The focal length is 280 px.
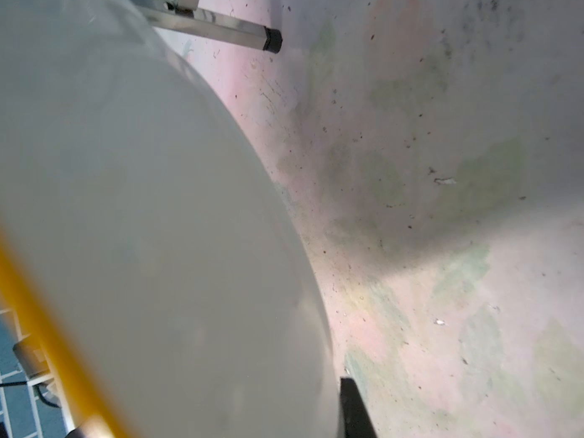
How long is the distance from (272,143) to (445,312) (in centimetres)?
19.9

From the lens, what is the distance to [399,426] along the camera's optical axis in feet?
0.659

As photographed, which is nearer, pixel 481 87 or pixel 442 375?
pixel 481 87

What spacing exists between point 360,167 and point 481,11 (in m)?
0.097

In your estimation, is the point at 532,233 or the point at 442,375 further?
the point at 442,375

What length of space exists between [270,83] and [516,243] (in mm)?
224

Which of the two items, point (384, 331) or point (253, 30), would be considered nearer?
point (384, 331)

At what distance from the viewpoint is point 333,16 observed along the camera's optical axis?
19.2 centimetres

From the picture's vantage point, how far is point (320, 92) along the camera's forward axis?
21.3 cm

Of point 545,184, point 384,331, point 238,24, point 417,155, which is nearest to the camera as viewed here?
point 545,184

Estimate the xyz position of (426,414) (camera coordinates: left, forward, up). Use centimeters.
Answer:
(-9.2, 17.9, -12.4)

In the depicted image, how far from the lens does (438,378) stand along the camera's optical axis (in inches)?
6.61

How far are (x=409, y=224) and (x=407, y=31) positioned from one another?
10.0 cm

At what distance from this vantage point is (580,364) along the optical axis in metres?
0.110

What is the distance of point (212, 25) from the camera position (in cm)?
21.0

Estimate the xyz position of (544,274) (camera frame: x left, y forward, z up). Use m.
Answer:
(-0.114, 0.116, -0.023)

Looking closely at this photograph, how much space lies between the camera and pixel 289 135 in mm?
252

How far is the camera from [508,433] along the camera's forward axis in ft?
0.452

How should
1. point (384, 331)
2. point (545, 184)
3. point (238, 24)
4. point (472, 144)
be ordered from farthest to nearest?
point (238, 24) > point (384, 331) > point (472, 144) > point (545, 184)

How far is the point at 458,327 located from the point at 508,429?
0.176ft

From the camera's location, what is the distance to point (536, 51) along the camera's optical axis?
108mm

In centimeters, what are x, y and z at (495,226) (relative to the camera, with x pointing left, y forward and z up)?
(-10.0, 13.0, -0.4)

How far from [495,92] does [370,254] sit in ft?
0.374
